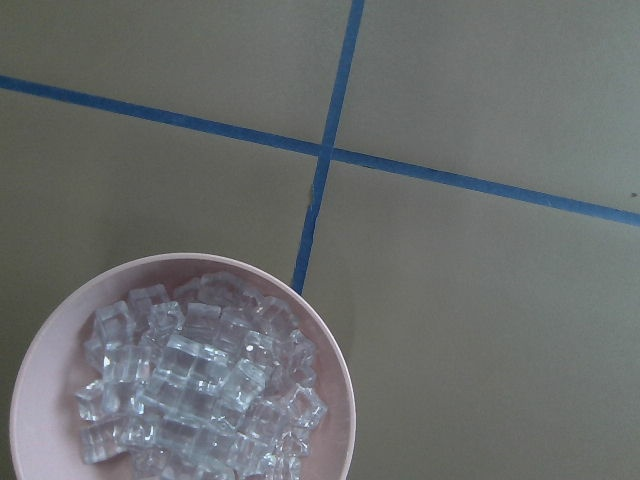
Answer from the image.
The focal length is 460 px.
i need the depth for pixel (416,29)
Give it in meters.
roughly 0.386 m

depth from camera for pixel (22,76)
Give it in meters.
roughly 0.368 m

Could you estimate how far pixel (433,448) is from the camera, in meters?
roughly 0.378 m

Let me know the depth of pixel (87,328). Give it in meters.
roughly 0.310 m

